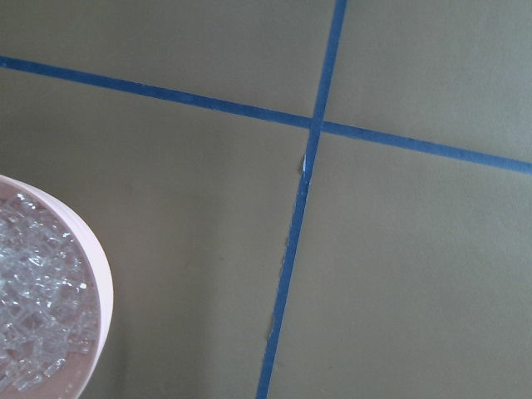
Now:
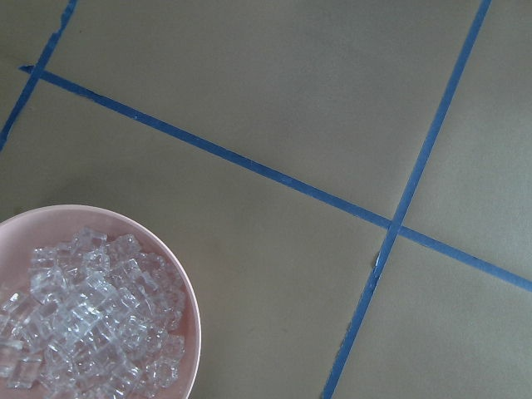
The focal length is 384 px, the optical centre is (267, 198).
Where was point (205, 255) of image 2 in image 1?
[117, 199]
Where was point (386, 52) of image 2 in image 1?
out of view
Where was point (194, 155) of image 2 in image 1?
[78, 92]
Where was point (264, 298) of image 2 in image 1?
[191, 230]
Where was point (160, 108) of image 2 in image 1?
[28, 48]
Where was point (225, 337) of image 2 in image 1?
[159, 278]
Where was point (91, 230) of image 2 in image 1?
out of view
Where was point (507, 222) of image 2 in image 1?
[441, 92]
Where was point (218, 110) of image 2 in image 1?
[92, 35]
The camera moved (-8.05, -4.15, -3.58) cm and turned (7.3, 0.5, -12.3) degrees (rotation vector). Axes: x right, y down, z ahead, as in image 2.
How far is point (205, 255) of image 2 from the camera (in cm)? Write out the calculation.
Same point in image 1: (117, 199)
Lens distortion: small
With the camera's turn undone = (117, 199) rotated by (-7.3, -0.5, 12.3) degrees = (111, 215)
Parallax in x = 111 - 205 = -94 px
Pixels from centre = 111 - 267 = -156 px
Depth = (focal length × move right - pixels from centre × move ahead) / parallax = (384 × (-8.05) - (-156) × (-3.58)) / (-94) = (-3091.2 - 558.48) / (-94) = -3649.68 / (-94) = 38.8 cm
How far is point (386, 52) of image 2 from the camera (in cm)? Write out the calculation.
Same point in image 1: out of view, so can't triangulate
Depth ≈ 41.1 cm
